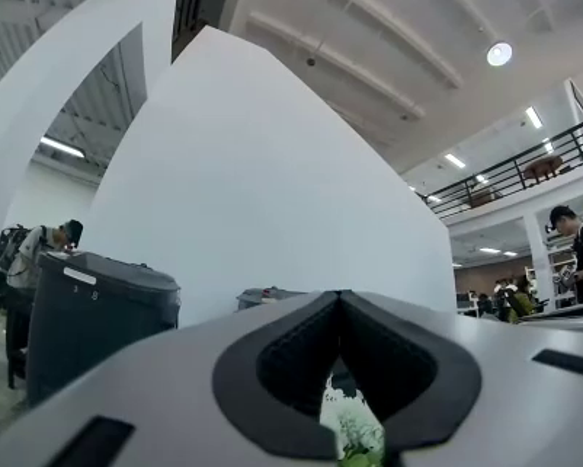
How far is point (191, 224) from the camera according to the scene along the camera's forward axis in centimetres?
150.6

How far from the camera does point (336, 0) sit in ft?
8.979

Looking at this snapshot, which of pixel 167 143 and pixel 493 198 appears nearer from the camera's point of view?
pixel 167 143

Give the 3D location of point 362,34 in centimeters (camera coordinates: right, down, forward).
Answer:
(137.6, -423.7, 331.0)

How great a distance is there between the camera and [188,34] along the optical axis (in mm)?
1766

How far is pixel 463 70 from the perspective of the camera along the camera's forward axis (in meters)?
3.454

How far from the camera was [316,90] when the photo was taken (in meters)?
4.934

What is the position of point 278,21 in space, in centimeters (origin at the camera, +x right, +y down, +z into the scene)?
(-50.5, -440.5, 336.3)

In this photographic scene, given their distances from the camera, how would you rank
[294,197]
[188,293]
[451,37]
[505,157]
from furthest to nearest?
[505,157] → [451,37] → [294,197] → [188,293]

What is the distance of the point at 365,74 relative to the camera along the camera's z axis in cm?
415.9

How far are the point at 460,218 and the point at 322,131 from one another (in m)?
4.192

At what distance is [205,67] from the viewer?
5.652ft

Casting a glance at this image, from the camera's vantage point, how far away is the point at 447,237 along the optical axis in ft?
8.912

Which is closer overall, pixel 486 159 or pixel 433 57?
pixel 433 57

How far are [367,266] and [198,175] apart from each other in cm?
163.8

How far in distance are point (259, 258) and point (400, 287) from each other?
1487mm

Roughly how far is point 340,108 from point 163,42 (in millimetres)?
5195

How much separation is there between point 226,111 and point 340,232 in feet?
4.900

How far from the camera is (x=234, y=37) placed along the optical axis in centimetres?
192.0

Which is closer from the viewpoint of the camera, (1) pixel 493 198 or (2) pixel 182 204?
(2) pixel 182 204

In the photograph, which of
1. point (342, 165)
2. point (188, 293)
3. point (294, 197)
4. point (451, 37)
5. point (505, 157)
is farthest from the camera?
point (505, 157)

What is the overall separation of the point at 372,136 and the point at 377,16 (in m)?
3.561

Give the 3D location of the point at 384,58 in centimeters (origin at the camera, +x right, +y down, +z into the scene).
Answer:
(205.1, -402.2, 374.8)
